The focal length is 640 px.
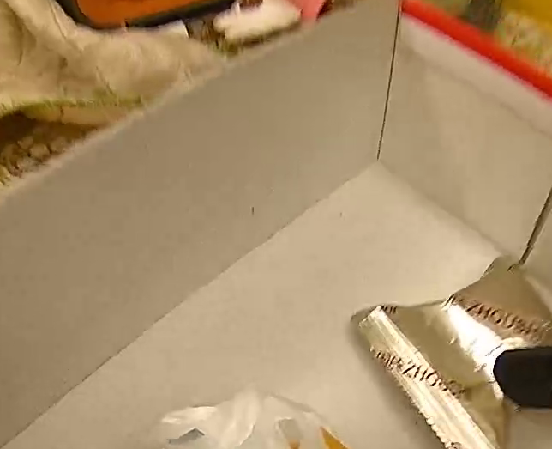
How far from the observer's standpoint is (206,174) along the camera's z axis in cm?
25.8

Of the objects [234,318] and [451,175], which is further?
[451,175]

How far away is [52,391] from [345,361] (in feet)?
0.416

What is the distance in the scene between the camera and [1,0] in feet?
1.311

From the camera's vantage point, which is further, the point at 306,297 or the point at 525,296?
the point at 306,297

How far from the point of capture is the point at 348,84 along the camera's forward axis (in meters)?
0.296

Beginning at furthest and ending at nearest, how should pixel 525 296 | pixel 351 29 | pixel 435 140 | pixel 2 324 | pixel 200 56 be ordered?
pixel 200 56 > pixel 435 140 > pixel 351 29 > pixel 525 296 > pixel 2 324

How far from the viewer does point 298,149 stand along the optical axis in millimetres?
298

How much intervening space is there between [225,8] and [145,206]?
272mm

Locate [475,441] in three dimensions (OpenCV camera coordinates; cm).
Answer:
(7.5, 7.9, 22.1)

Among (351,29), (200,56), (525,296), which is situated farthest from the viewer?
(200,56)

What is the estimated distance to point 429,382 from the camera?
0.788 feet

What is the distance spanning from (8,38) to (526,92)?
13.14 inches

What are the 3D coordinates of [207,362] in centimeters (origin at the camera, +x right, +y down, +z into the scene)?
(-3.0, 5.9, 27.2)

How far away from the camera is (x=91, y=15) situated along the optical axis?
0.413 m

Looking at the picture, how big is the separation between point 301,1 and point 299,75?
8.73 inches

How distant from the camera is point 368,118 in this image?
1.061ft

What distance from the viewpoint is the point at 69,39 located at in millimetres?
370

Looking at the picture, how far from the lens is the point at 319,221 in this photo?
327 mm

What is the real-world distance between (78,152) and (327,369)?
0.460ft

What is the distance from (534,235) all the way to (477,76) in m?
0.083

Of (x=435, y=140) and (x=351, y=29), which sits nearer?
(x=351, y=29)

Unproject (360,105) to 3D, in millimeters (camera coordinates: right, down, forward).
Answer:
(41, -59, 312)
